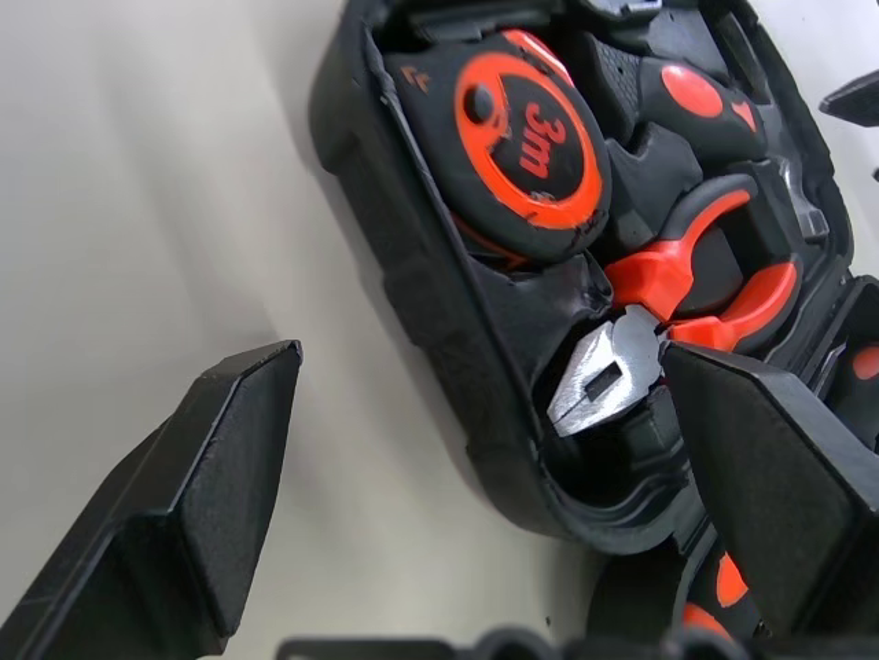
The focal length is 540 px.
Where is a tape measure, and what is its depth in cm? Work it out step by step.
Location: (508, 136)
Endpoints: (468, 44), (562, 259)
Span in pixels = √((562 − 468)² + (259 − 44)²) = 235 px
Physical span ≈ 5.3 cm
Depth = focal length × physical span ÷ span in pixels = 540 × 5.3 ÷ 235 = 12.2 cm
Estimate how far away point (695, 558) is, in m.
0.129
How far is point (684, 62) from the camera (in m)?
0.189
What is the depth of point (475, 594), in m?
0.120
